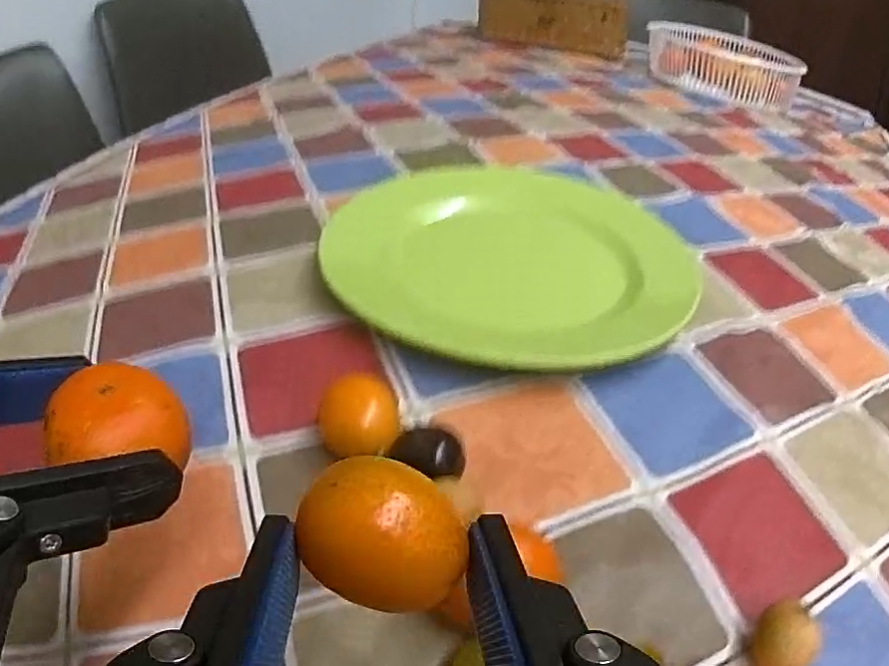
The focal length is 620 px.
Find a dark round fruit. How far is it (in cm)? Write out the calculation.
Position in the image: (429, 453)
Opposite edges: (399, 434), (464, 467)
Size in the image = sqrt((464 - 399)^2 + (467 - 434)^2) = 73 px
Physical size ≈ 2.7 cm
Distance from the camera = focal length * physical size / size in the image = 620 * 2.7 / 73 = 22.9 cm
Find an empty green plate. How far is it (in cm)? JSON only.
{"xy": [509, 268], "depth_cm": 34.8}
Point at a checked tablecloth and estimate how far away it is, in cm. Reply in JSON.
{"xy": [773, 438], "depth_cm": 24.5}
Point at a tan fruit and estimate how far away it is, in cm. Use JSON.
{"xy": [785, 634], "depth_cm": 15.3}
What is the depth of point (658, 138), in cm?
55.6
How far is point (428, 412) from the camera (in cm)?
26.6
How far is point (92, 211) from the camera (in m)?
0.449
